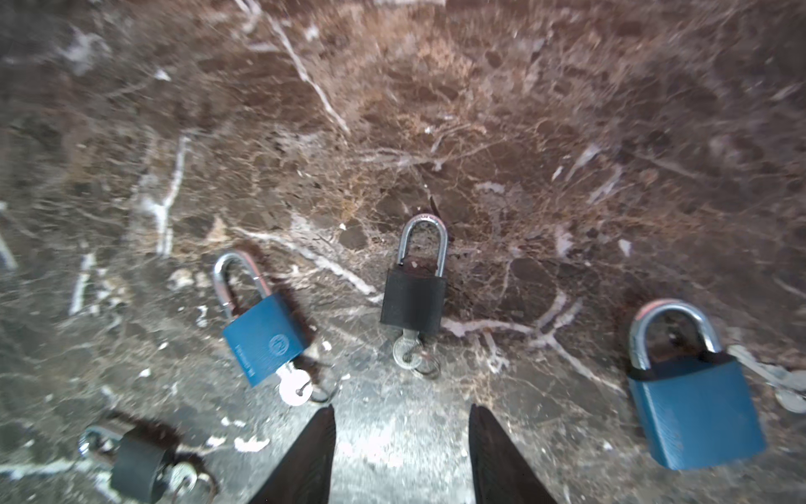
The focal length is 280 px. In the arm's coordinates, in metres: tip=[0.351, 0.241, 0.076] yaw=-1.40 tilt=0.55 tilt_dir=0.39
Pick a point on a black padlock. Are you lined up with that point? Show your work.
Black padlock: pixel (414, 298)
Spot straight below the gripper: (411, 370)
Gap right in the picture ≈ 0.002 m
Gap up in the picture ≈ 0.035 m
Picture right, in the arm's axes = (cos(yaw), sin(yaw)) = (cos(-1.40), sin(-1.40)) = (0.170, -0.985)
Picture up, in the arm's axes = (-sin(yaw), cos(yaw)) = (0.985, 0.170)
Move = gap right × picture right + gap up × picture up = 0.002 × (0.170, -0.985) + 0.035 × (0.985, 0.170) = (0.035, 0.004) m
Target = tip + move = (0.351, 0.241) + (0.035, 0.004) = (0.386, 0.245) m
Length of the move = √(0.035² + 0.004²) = 0.035 m
Lined up (within 0.02 m)? 0.035 ≥ 0.02, so no
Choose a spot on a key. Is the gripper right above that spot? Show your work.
Key: pixel (407, 349)
Spot straight below the gripper: (411, 370)
Gap right in the picture ≈ -0.002 m
Gap up in the picture ≈ 0.011 m
Picture right, in the arm's axes = (cos(yaw), sin(yaw)) = (cos(-1.40), sin(-1.40)) = (0.170, -0.985)
Picture up, in the arm's axes = (-sin(yaw), cos(yaw)) = (0.985, 0.170)
Move = gap right × picture right + gap up × picture up = -0.002 × (0.170, -0.985) + 0.011 × (0.985, 0.170) = (0.010, 0.004) m
Target = tip + move = (0.351, 0.241) + (0.010, 0.004) = (0.361, 0.245) m
Length of the move = √(0.010² + 0.004²) = 0.011 m
Lined up (within 0.02 m)? 0.011 < 0.02, so yes
